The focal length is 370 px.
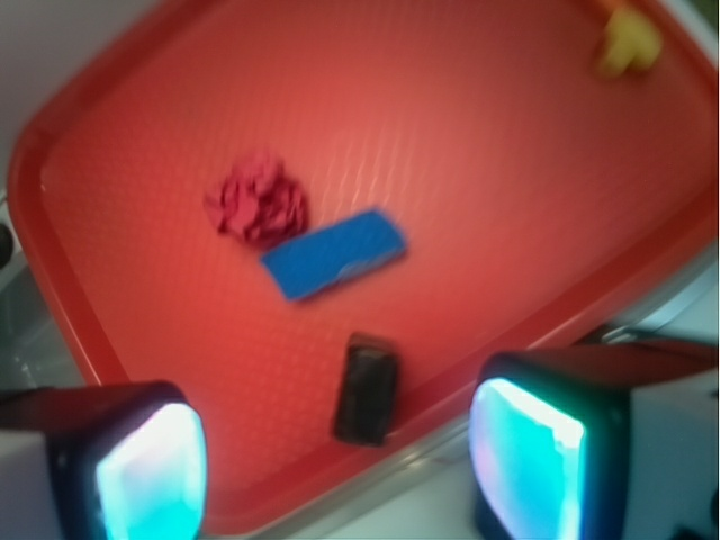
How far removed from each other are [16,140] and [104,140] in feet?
0.241

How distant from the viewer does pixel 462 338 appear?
188 mm

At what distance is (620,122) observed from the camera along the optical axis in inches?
7.12

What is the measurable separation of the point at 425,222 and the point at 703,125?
159 millimetres

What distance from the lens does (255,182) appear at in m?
0.172

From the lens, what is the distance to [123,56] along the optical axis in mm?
226

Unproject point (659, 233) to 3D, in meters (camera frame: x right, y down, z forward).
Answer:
(0.157, -0.021, 0.171)

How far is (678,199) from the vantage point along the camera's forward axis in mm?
174

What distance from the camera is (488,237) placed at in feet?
0.620

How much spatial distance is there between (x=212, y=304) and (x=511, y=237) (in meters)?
0.166

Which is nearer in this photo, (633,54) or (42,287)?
(633,54)

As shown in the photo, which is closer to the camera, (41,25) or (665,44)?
(665,44)

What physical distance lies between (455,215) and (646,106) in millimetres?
118

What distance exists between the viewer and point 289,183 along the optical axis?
18.8 centimetres

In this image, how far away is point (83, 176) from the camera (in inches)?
9.11

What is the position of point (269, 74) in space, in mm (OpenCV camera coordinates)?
(-43, -118, 213)

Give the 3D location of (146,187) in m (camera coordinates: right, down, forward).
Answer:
(-0.119, -0.054, 0.222)

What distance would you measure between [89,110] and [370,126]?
189 millimetres

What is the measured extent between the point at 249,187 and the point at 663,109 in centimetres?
21.8

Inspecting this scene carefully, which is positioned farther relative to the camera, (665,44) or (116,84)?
(116,84)

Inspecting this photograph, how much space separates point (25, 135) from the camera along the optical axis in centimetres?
23.4
